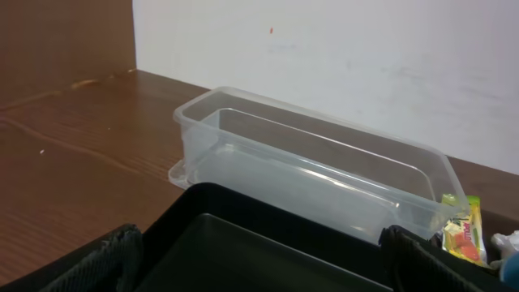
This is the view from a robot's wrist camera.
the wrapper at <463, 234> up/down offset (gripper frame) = Down: 0.176 m
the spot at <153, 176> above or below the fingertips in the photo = Above
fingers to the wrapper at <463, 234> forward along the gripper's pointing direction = 0.180 m
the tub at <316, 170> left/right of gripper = Right
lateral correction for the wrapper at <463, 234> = Right: 0.259 m
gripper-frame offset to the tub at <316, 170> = Right: 0.055 m, then down: 0.065 m, then forward: 0.154 m
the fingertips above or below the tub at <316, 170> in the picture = Below
